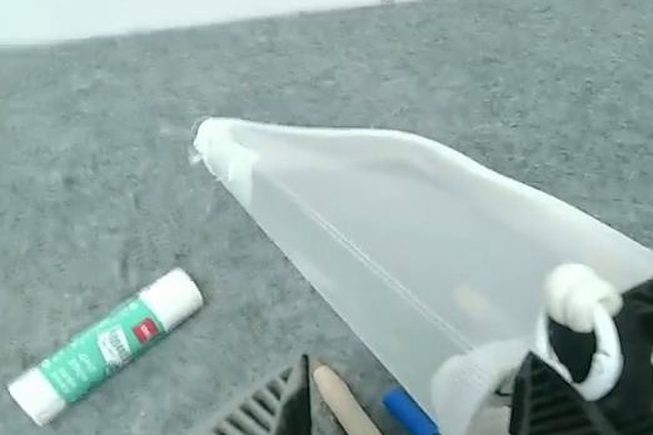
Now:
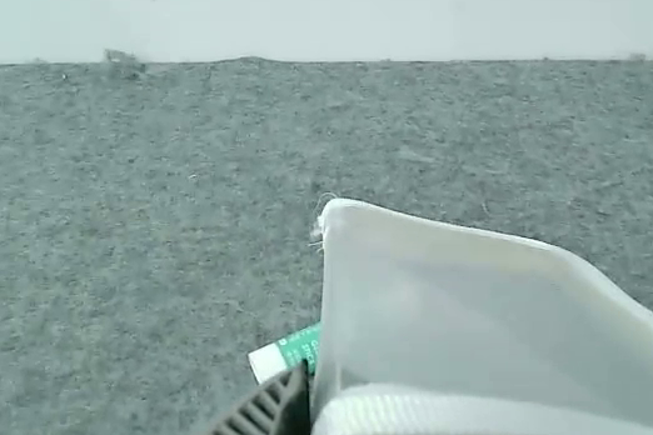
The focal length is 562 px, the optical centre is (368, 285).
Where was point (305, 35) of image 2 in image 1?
[33, 15]
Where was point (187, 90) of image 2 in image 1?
out of view
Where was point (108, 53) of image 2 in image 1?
out of view
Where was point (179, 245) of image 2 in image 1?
out of view
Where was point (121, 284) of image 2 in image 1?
out of view
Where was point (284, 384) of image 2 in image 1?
on the gripper
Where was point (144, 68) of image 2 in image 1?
out of view
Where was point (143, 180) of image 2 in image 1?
out of view
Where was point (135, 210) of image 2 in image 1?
out of view
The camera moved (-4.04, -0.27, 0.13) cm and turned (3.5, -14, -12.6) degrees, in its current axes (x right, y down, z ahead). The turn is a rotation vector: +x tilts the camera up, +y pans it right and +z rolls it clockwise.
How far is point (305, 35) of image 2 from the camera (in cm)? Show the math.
Same point in image 1: (33, 15)
Lens distortion: small
Corrected for the turn = (33, 15) rotated by (-3.5, 14, 12.6) degrees = (257, 34)
Parallax in x = 257 − 305 = -48 px
Pixels from centre = 257 − 368 = -111 px
Depth = (focal length × move right − pixels from centre × move ahead) / parallax = (562 × (-4.04) − (-111) × 0.13) / (-48) = (-2270.48 − (-14.43)) / (-48) = -2256.05 / (-48) = 47.0 cm
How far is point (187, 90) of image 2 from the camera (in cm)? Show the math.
Same point in image 1: out of view, so can't triangulate
Estimated depth ≈ 44.3 cm
